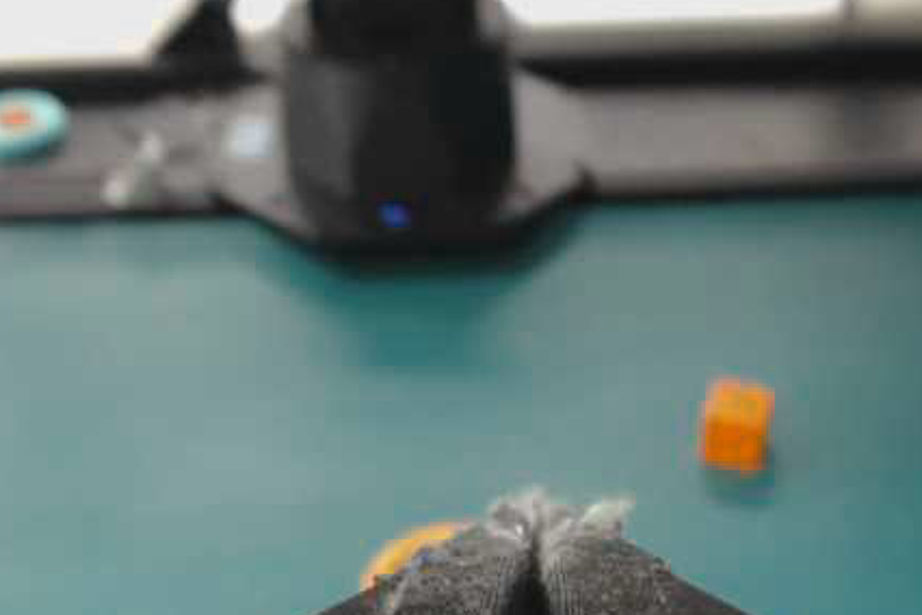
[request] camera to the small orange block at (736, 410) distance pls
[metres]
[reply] 0.518 m
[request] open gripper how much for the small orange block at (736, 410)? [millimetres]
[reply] 24 mm
